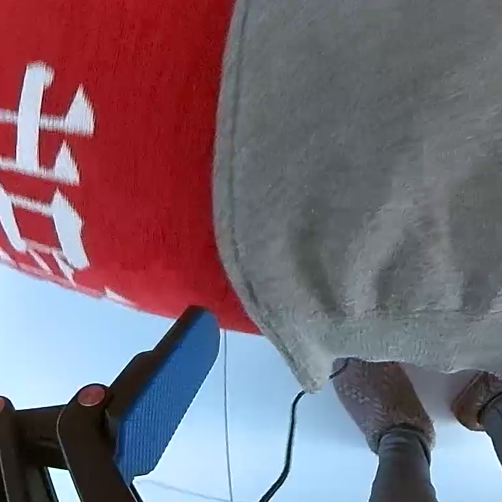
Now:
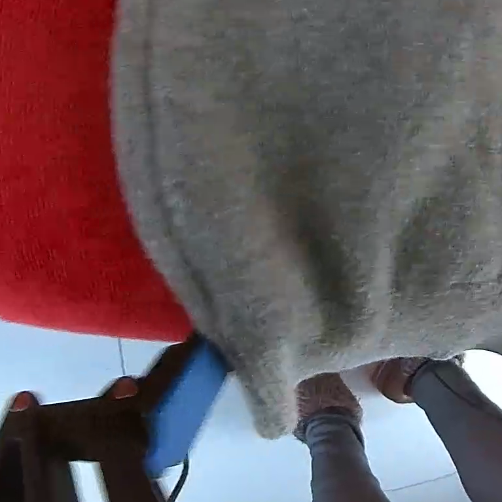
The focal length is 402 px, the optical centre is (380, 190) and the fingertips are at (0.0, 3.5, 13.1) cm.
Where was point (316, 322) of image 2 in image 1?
[323, 322]
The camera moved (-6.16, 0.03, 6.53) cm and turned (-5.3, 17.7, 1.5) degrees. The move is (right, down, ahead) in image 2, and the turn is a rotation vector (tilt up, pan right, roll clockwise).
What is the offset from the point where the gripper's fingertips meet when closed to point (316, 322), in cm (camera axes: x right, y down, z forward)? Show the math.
In image 1: (323, 322)
Lens distortion: small
Corrected for the turn = (323, 322) rotated by (5.3, -17.7, -1.5) degrees = (193, 295)
Shift in x = 193 - 316 = -123 px
Pixels from centre = 193 - 380 = -187 px
Depth = (focal length * move right - pixels from centre * move ahead) / shift = (402 * (-6.16) - (-187) * 6.53) / (-123) = (-2476.32 - (-1221.11)) / (-123) = -1255.21 / (-123) = 10.2 cm
Right of the camera: about -1.7 cm
Down from the camera: about 3.5 cm
From the fingertips = (right, down, depth) - fingertips = (-1.7, 3.5, 10.2) - (0.0, 3.5, 13.1) = (-1.7, 0.0, -2.9) cm
Between the fingers? maybe
